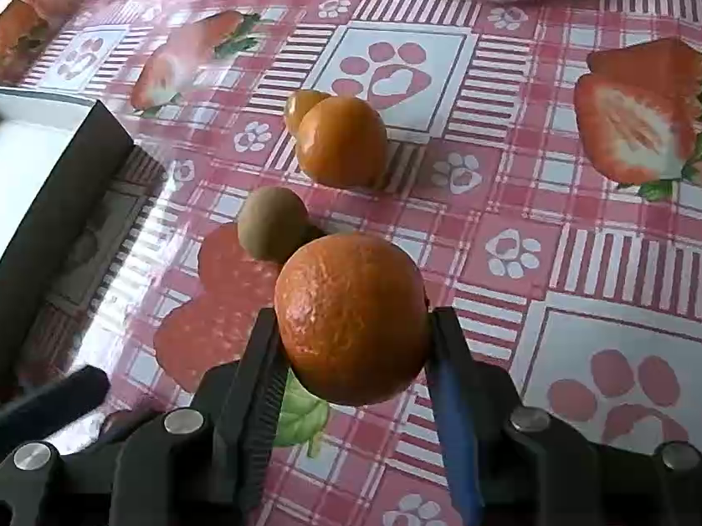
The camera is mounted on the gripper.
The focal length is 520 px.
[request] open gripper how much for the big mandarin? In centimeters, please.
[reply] 3.1 cm
